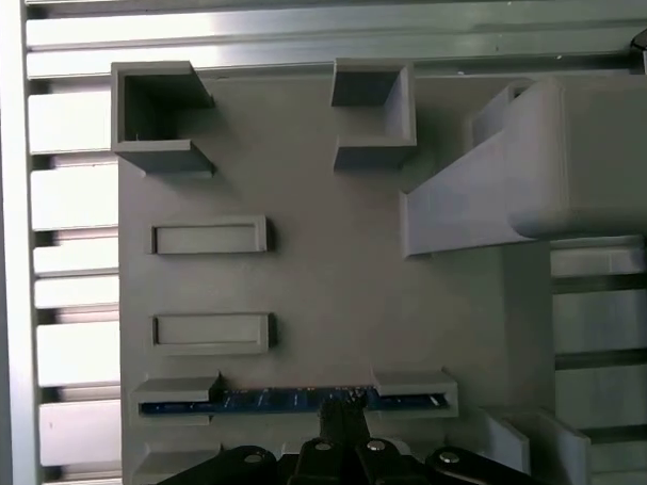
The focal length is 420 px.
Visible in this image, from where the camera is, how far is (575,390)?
0.720 feet

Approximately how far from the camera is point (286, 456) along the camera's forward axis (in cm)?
11.2

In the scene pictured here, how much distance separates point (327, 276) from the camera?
0.686ft

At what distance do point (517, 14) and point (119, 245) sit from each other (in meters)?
0.240

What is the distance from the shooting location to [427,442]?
207mm

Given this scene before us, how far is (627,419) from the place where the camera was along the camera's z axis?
0.220 m

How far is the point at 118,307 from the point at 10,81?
130 millimetres

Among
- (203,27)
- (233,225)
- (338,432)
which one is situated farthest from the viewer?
(203,27)

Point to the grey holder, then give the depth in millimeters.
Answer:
(327,309), 209 millimeters

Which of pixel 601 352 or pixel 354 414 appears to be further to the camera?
pixel 601 352

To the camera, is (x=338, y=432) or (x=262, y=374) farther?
(x=262, y=374)

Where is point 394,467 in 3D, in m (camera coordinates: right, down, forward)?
(0.017, 0.054, 0.100)

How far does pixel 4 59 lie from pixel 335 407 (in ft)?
0.782

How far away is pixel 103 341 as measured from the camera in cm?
20.9

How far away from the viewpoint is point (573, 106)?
7.5 cm

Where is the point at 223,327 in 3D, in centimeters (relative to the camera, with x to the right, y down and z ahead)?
(-4.7, 4.0, 19.7)

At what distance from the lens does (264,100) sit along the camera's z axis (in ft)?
0.696

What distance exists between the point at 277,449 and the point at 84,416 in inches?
3.89
